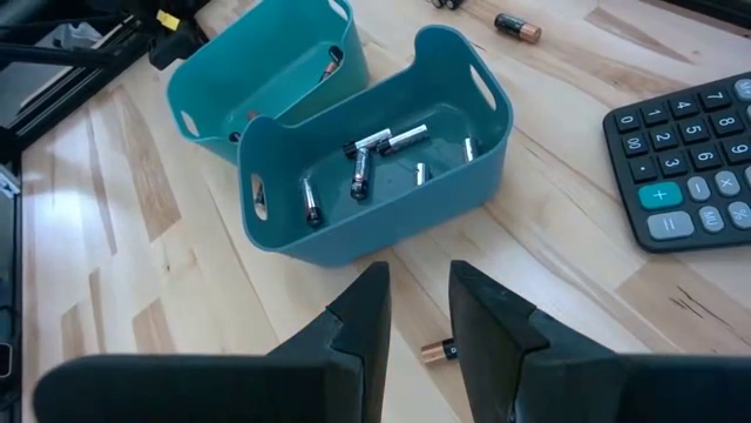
If the image is rotated 180 degrees, which side of the black calculator does the black copper-ended battery at pixel (509, 24) end up on: right or left? Answer: right
After img = np.flipud(img), which side of the black copper-ended battery at pixel (509, 24) is the black calculator on, right or left? Answer: right
